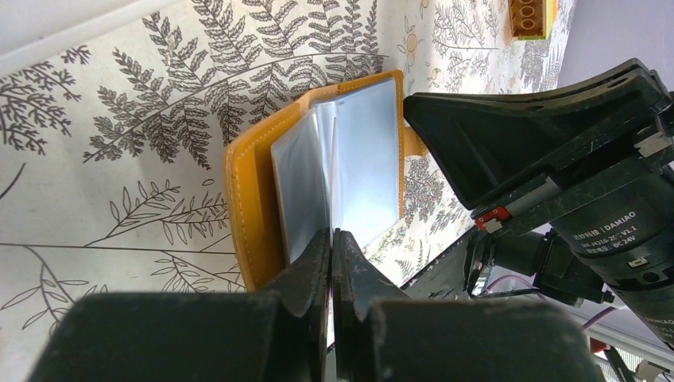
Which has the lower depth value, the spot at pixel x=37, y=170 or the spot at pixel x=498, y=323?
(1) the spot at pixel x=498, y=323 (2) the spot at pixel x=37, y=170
(1) the spot at pixel x=498, y=323
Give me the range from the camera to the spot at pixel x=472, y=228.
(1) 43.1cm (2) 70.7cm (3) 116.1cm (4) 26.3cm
(1) 43.1cm
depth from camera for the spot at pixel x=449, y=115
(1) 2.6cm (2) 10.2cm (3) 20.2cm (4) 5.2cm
(3) 20.2cm
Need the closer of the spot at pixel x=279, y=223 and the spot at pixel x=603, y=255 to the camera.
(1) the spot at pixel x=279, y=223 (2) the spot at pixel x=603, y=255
(1) the spot at pixel x=279, y=223
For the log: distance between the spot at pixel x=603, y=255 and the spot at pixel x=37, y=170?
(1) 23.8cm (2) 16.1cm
(1) 23.8cm
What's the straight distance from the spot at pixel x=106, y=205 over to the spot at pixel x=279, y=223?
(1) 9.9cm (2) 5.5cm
(2) 5.5cm
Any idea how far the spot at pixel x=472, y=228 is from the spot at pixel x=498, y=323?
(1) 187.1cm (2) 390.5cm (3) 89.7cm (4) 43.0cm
(4) 43.0cm
